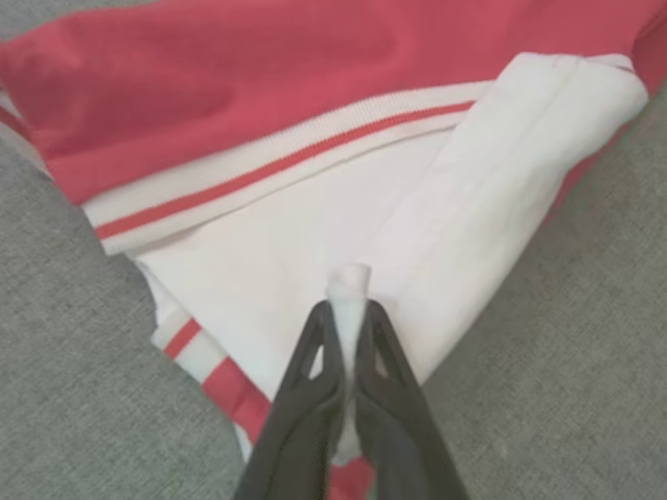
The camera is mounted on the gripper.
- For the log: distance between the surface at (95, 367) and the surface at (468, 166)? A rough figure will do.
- 5 inches.
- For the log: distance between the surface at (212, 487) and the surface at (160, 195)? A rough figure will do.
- 3 inches.
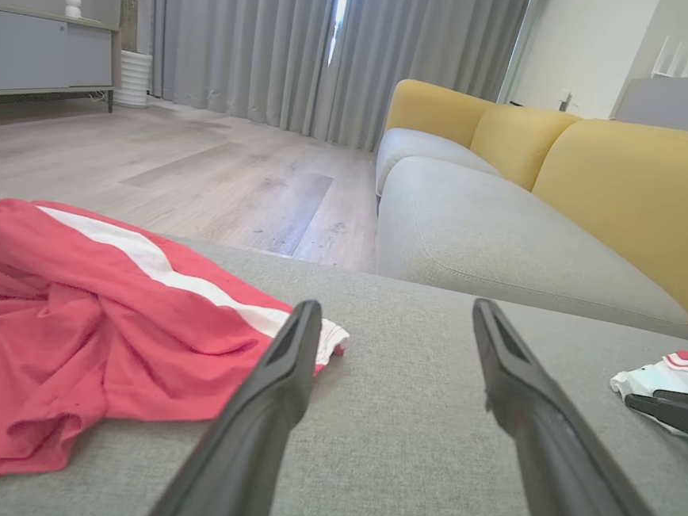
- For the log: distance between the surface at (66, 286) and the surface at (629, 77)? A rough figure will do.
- 82 inches.
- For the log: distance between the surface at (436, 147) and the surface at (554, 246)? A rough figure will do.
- 54 inches.
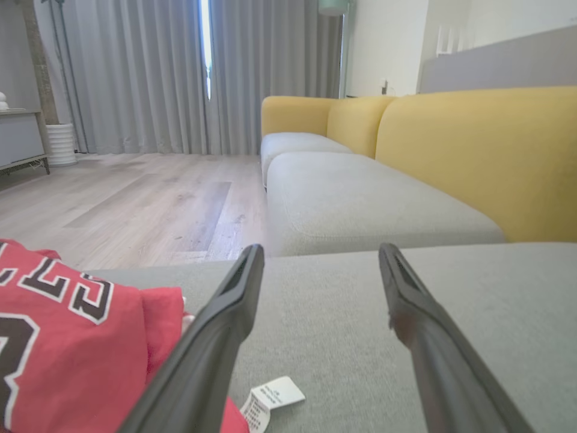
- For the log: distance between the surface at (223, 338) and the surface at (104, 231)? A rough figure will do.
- 64 inches.
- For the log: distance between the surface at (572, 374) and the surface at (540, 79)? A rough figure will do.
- 45 inches.
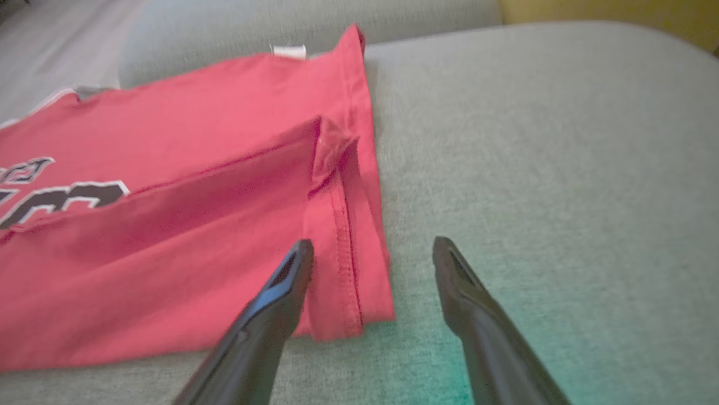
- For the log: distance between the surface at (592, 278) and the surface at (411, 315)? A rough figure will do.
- 3 inches.
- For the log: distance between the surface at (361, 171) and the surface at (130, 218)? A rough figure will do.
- 4 inches.
